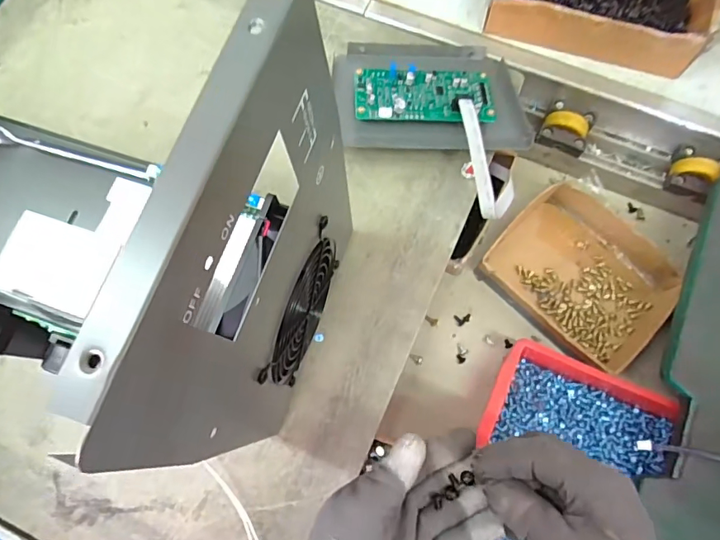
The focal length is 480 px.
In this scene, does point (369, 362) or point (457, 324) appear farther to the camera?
point (457, 324)

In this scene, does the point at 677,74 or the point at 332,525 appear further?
the point at 677,74

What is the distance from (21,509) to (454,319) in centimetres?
43.9

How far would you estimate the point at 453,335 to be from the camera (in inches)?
20.53

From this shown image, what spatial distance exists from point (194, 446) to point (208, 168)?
0.449 ft

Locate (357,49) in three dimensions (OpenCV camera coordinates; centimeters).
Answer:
(-0.3, -23.4, 50.8)

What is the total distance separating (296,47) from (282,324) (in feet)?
0.58

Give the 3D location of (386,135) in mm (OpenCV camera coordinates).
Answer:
(26, -135, 478)

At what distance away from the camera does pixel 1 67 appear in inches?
21.63

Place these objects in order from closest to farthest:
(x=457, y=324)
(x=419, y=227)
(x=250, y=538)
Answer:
(x=250, y=538) < (x=419, y=227) < (x=457, y=324)

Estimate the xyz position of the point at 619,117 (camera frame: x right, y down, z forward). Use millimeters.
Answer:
(294, -172, 539)

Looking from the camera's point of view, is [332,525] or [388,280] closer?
[332,525]

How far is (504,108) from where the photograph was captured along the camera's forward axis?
1.568ft

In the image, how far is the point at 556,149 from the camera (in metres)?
0.54

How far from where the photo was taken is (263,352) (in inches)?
11.55

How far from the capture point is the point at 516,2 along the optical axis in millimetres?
480

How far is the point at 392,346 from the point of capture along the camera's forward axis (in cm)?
44.0

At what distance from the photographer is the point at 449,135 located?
1.539 feet

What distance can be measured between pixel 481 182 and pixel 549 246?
161 mm

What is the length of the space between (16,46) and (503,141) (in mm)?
568

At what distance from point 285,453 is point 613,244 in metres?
0.42

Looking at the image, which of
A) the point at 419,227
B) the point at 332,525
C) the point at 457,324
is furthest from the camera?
the point at 457,324

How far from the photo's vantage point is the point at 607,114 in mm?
539
